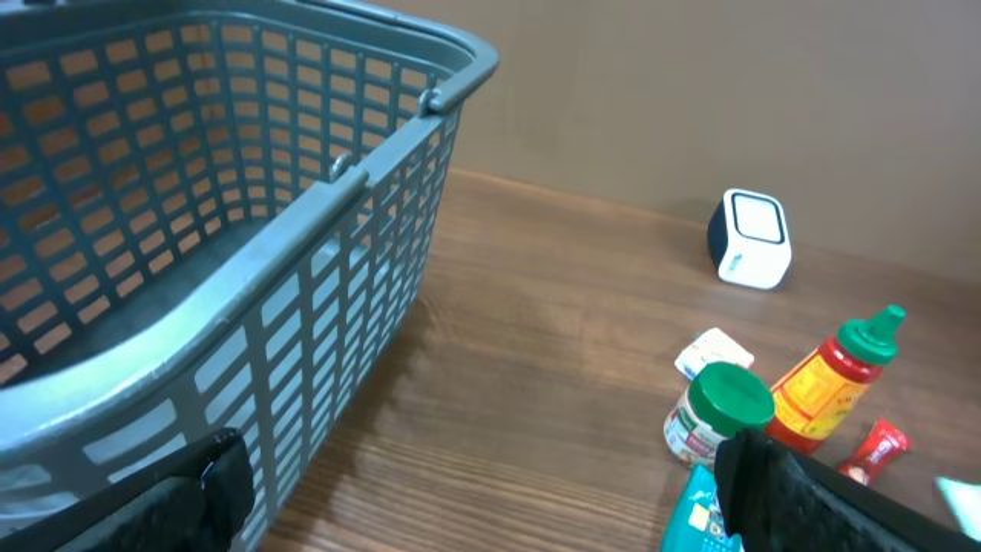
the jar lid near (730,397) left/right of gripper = Right.
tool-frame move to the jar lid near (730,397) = Right by 20.1 cm, down by 20.3 cm, forward by 26.0 cm.
